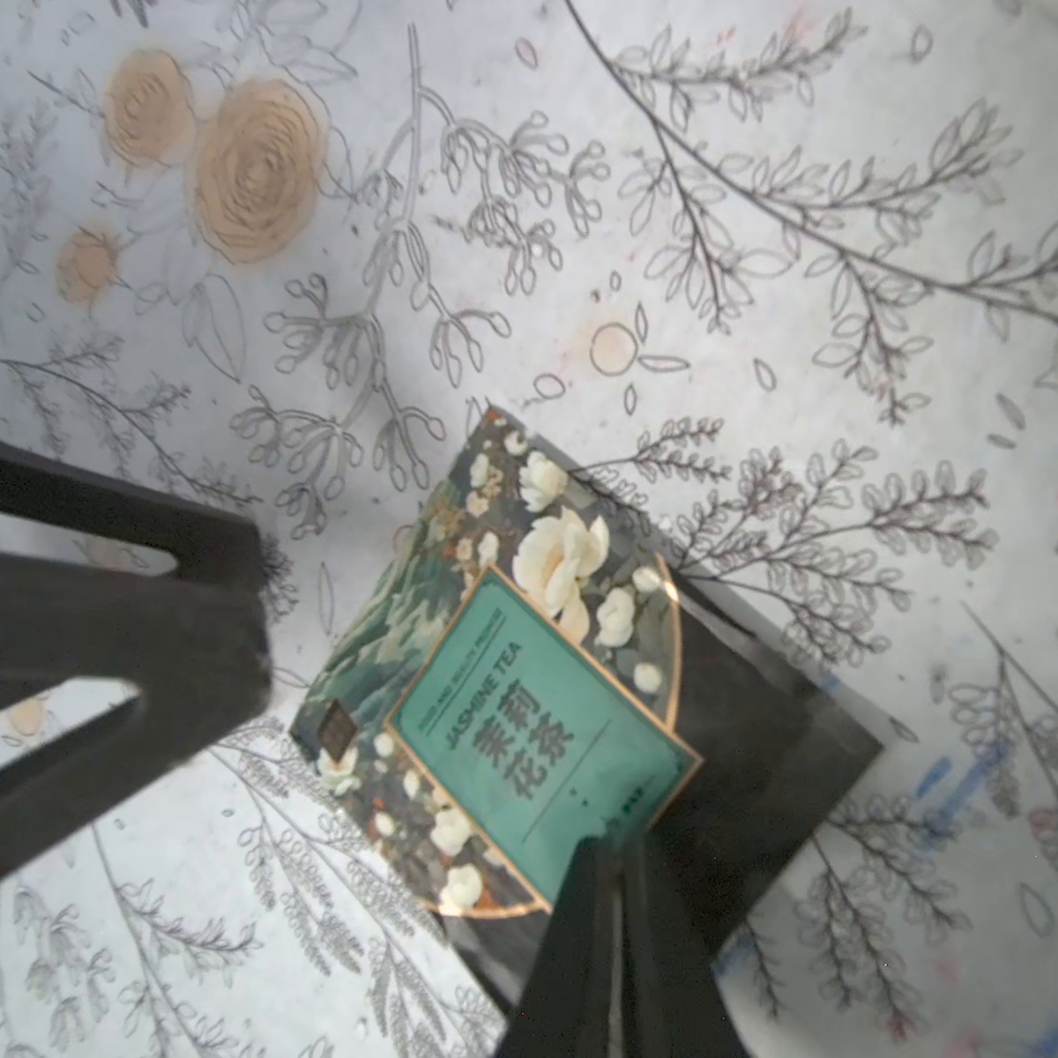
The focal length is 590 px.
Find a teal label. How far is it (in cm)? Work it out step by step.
Location: (521, 725)
Edges: (464, 808), (595, 666)
Apparent span = √((595 − 464)² + (808 − 666)²) = 193 px
Actual span ≈ 3.7 cm
Depth = focal length × actual span / apparent span = 590 × 3.7 / 193 = 11.3 cm
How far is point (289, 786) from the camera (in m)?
0.128
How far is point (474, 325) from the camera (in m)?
0.118
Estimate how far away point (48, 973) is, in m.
0.148
